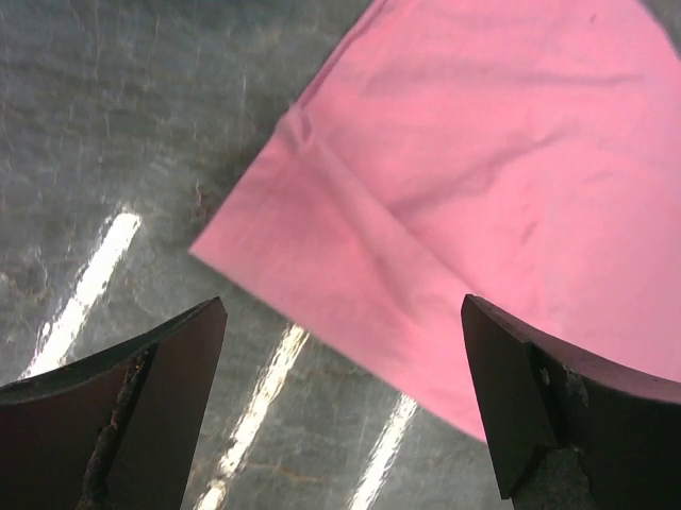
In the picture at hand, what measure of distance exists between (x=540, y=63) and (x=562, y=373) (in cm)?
29.7

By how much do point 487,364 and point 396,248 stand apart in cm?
16.0

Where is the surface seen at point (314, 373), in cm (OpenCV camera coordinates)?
(-2.1, 7.5, 26.8)

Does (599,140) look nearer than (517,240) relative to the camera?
No

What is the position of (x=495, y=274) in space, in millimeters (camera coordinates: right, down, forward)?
(110, 13, 308)

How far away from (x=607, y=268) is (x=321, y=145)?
26.6 cm

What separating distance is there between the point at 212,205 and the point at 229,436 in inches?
5.50

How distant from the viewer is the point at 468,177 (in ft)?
0.958

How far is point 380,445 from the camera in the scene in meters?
0.290

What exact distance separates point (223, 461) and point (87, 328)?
11.2 cm

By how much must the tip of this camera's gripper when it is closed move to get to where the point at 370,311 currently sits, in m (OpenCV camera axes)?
(0.018, 0.018, 0.126)

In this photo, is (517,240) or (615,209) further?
(615,209)

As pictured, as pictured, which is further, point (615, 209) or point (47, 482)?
point (615, 209)

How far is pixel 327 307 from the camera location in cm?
26.5

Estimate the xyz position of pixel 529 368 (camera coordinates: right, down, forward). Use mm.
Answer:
(42, 25, 94)

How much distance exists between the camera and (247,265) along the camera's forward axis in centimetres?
24.6

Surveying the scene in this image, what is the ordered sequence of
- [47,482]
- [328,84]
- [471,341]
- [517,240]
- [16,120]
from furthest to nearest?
[517,240] > [328,84] > [16,120] > [471,341] > [47,482]

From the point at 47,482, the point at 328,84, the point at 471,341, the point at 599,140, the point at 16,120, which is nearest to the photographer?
the point at 47,482

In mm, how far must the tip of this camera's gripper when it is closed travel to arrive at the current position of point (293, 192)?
122

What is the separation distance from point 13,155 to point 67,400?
19.6 cm

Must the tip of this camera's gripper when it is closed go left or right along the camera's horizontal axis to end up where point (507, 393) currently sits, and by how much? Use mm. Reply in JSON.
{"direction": "right", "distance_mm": 44}

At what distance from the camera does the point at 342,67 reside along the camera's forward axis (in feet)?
0.838

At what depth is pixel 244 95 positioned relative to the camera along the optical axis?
0.239m

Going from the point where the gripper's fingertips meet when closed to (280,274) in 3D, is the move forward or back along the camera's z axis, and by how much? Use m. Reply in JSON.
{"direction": "forward", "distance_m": 0.104}

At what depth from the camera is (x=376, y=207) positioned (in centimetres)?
27.1

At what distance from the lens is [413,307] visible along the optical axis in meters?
0.286

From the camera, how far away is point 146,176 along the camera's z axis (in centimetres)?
22.5
